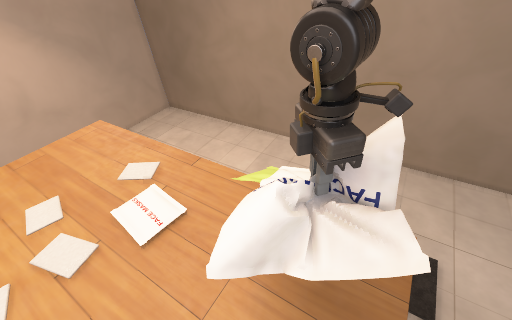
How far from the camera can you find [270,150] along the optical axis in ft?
7.469

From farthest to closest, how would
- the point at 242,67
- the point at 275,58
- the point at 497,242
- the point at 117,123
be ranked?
the point at 117,123 → the point at 242,67 → the point at 275,58 → the point at 497,242

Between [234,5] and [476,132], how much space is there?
2.002 meters

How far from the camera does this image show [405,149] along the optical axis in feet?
6.113

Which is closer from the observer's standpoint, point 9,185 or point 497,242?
point 9,185

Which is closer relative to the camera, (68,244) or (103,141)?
(68,244)

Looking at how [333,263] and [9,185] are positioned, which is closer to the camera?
[333,263]

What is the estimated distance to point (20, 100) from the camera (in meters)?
1.968

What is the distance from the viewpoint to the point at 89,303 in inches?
24.13

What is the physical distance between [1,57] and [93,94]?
0.682 m

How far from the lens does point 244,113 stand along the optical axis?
2575mm

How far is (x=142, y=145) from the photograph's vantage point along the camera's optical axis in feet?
3.900

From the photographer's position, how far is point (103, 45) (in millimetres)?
2371

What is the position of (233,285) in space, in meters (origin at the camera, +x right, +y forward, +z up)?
(-0.059, 0.620, -0.331)

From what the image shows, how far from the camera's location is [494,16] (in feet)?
4.022

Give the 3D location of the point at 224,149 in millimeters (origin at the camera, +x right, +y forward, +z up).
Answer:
(-315, 2350, 105)

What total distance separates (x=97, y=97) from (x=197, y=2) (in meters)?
1.407

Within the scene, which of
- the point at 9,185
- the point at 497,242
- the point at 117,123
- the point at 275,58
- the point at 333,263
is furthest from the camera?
the point at 117,123

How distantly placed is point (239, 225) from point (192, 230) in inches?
18.96

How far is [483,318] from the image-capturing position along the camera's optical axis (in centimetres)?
111.0

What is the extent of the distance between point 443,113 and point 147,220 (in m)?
1.890

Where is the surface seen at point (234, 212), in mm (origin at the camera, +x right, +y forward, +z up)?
(-34, 367, -82)

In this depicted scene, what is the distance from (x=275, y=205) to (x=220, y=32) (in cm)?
222.5
